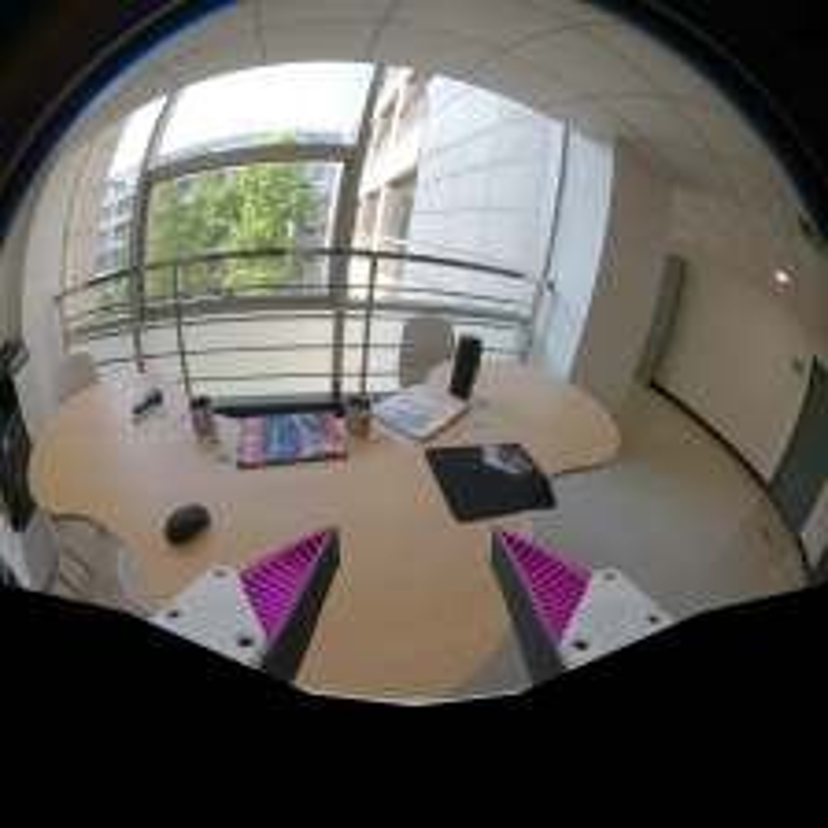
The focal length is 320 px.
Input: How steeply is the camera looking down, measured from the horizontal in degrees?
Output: 31
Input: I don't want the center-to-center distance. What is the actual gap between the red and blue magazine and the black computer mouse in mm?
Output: 167
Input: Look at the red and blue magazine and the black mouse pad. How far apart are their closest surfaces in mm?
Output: 202
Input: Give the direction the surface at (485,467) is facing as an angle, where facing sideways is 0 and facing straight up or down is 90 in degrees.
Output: 90
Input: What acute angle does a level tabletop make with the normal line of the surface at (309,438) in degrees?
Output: 89
